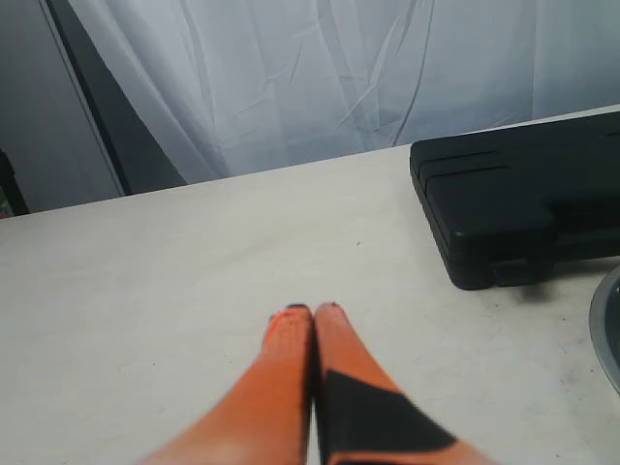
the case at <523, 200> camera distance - 399 mm
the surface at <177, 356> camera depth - 406 mm
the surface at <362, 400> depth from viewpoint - 75 mm
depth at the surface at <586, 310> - 371 mm
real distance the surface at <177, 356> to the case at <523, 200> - 319 mm
